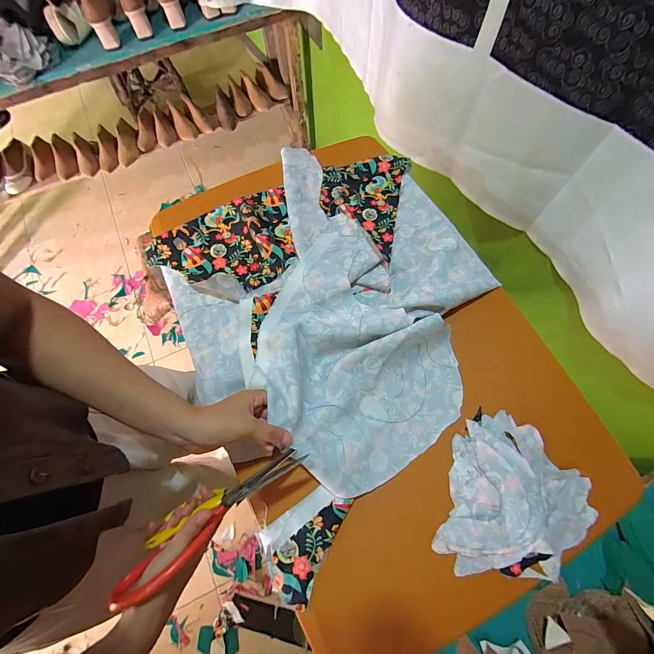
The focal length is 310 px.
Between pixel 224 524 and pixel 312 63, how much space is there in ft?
5.17

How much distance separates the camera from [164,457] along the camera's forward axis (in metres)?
0.46

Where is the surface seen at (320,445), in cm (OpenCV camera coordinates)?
(-0.8, 15.1, 39.0)

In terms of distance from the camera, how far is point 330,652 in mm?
346

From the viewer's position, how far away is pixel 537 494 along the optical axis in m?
0.38

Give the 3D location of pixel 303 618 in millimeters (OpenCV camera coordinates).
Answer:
(-28, 345, 363)

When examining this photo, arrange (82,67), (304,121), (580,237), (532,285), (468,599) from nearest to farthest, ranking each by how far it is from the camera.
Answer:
(468,599)
(580,237)
(532,285)
(82,67)
(304,121)

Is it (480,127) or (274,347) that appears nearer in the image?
(274,347)

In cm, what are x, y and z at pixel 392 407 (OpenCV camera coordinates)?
(9.3, 11.6, 43.9)

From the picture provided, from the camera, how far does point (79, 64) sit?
2.882 feet

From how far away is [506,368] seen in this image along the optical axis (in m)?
0.47

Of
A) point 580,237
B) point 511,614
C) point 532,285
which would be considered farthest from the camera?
point 532,285

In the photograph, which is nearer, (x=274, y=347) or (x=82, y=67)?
(x=274, y=347)

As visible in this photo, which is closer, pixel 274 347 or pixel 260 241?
pixel 274 347

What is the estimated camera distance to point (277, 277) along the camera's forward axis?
487 mm

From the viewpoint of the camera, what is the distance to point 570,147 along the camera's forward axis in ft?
1.55

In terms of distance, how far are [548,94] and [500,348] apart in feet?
1.24

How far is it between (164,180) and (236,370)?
1.48 m

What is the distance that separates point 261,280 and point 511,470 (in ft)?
1.47

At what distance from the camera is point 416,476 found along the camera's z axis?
47.2 centimetres

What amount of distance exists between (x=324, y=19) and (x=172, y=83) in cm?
103.5

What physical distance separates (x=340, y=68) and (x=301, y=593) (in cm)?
137.9

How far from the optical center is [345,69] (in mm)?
1040
